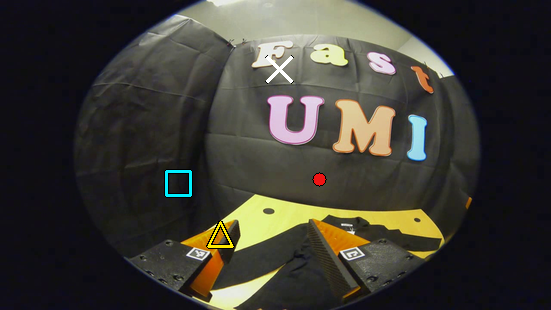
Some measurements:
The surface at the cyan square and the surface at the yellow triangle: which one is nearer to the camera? surface at the yellow triangle
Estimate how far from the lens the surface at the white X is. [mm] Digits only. 692
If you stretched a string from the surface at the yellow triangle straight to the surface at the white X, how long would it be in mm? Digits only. 917
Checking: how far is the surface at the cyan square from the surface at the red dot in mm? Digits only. 790
